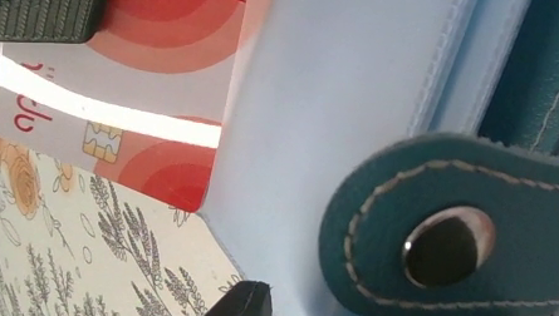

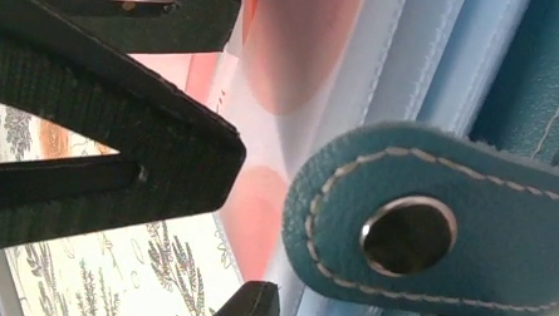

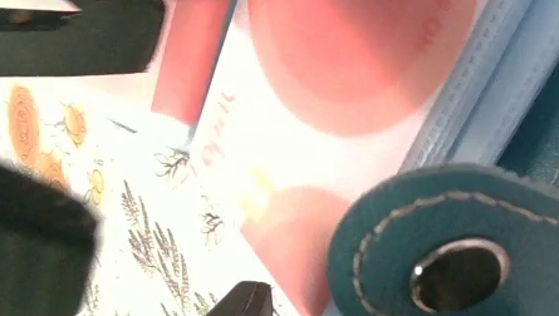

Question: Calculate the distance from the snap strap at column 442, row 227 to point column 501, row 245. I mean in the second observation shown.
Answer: 9 millimetres

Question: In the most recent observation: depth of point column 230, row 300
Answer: 85 millimetres

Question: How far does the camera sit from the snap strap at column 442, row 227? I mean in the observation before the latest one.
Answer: 60 millimetres

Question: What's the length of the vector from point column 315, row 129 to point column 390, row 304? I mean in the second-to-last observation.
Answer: 38 millimetres

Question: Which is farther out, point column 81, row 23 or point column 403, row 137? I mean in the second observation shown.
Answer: point column 81, row 23

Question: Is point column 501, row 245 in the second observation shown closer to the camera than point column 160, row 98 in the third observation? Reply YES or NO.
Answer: YES

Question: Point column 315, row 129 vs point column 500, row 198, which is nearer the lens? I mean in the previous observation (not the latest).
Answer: point column 500, row 198

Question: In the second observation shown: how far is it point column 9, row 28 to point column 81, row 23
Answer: 69 millimetres

